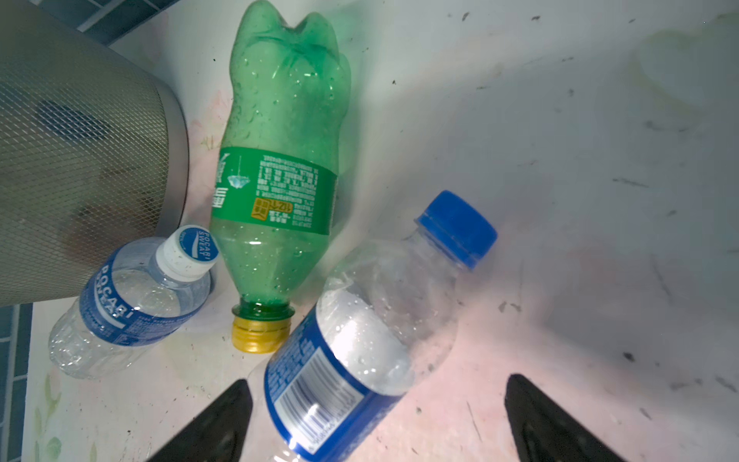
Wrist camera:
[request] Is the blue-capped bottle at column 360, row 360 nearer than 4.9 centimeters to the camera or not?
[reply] No
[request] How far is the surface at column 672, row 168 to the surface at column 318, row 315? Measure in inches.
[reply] 5.9 inches
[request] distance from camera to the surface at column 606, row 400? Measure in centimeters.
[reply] 10.7 centimeters
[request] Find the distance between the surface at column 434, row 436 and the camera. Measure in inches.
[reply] 5.3 inches
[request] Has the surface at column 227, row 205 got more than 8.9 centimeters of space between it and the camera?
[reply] Yes
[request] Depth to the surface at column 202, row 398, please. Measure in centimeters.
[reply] 21.6 centimeters
